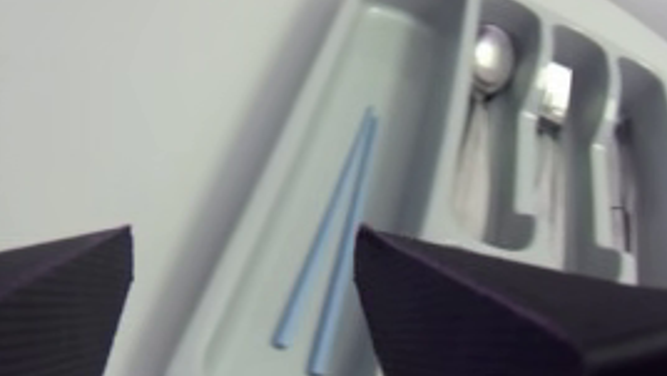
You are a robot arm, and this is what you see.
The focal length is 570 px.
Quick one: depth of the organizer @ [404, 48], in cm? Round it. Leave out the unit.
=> 43
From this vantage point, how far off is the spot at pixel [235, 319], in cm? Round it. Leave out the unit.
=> 27
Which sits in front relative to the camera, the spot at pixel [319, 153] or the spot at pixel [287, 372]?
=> spot at pixel [287, 372]
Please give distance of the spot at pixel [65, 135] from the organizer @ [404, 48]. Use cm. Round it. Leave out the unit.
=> 26
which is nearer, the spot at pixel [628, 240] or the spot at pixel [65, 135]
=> spot at pixel [65, 135]
